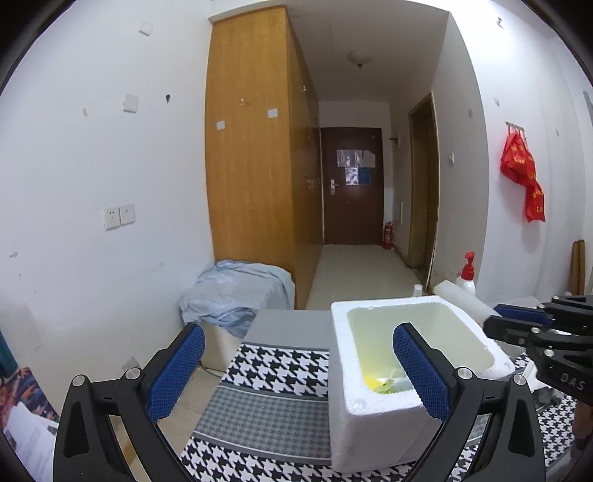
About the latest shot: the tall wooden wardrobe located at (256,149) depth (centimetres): 128
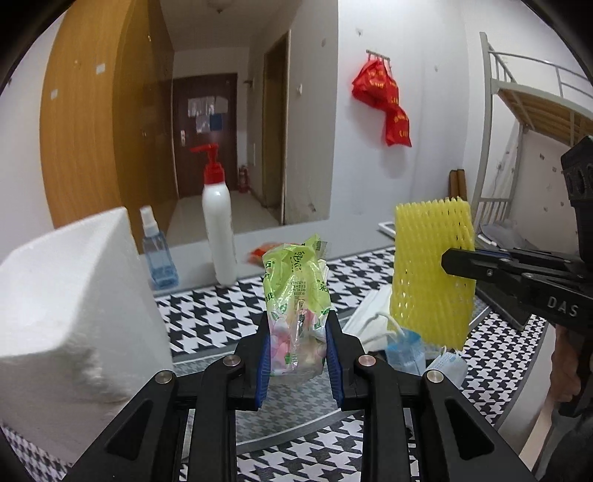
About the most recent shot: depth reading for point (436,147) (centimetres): 151
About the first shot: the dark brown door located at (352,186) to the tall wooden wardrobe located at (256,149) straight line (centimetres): 265
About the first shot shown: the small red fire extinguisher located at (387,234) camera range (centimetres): 357
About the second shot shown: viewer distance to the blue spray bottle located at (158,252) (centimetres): 29
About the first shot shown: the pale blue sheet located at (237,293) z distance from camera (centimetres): 120
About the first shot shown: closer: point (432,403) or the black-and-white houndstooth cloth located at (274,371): point (432,403)
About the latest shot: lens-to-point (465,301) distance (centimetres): 13
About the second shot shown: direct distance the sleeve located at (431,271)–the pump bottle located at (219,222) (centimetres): 24
